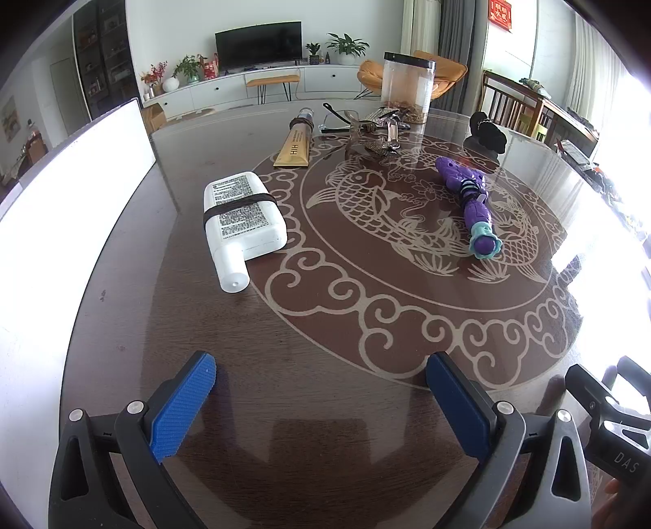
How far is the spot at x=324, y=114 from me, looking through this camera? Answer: Somewhere near 35.0 centimeters.
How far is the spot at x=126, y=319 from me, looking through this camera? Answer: Somewhere near 13.4 centimeters.
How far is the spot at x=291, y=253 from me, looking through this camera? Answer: Somewhere near 16.4 centimeters.
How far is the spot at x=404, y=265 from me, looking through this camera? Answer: Somewhere near 15.7 centimeters.
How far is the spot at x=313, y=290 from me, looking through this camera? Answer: Somewhere near 14.7 centimeters.
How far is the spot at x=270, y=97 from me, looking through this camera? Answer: Somewhere near 205.4 centimeters.
